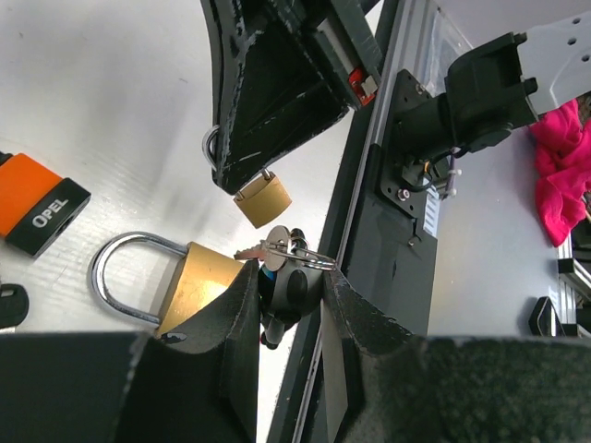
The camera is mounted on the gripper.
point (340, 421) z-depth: 0.077 m
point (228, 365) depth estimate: 0.068 m
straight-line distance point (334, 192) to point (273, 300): 0.254 m
